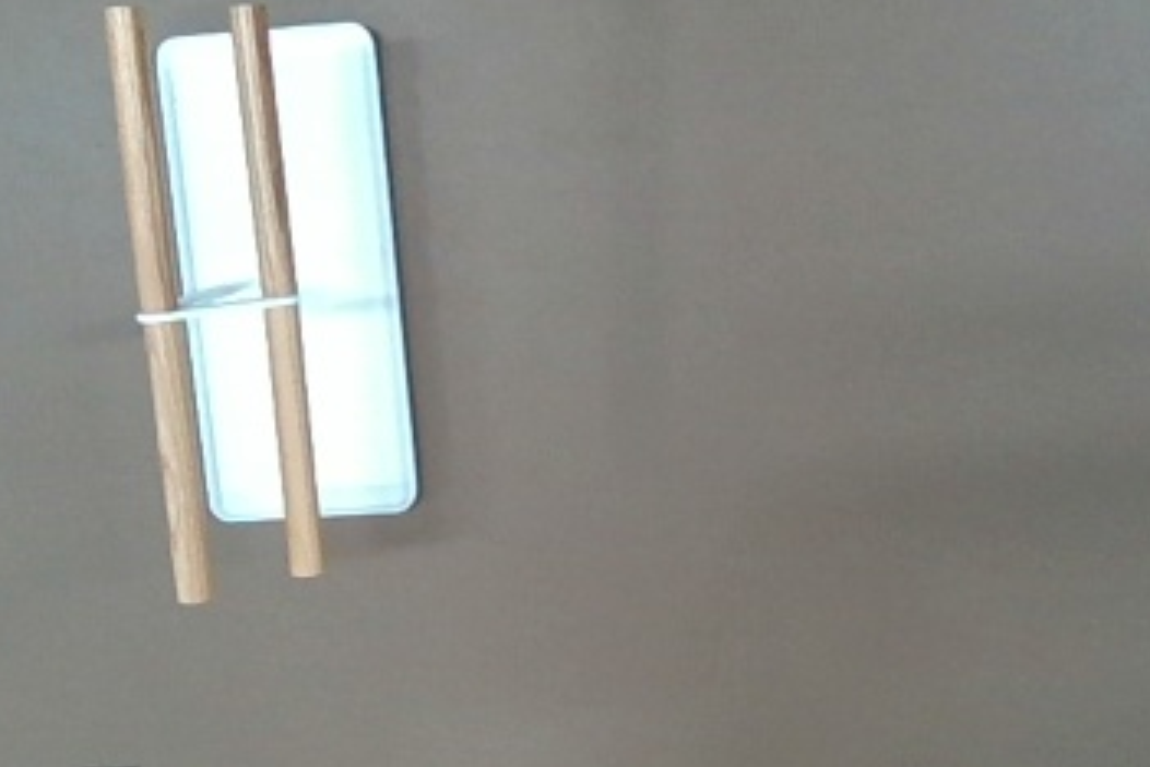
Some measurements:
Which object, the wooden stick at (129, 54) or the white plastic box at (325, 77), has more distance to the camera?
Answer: The white plastic box
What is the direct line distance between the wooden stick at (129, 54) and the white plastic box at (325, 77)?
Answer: 137mm
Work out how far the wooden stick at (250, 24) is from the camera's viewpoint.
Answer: 511mm
